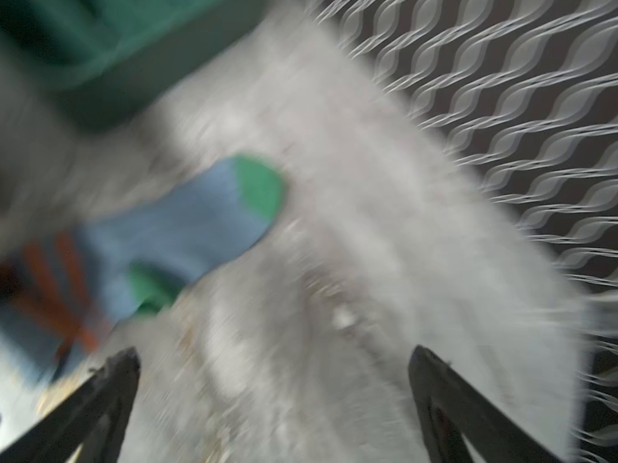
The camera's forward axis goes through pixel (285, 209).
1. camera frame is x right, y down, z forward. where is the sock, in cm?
(-13.6, 4.7, 24.0)
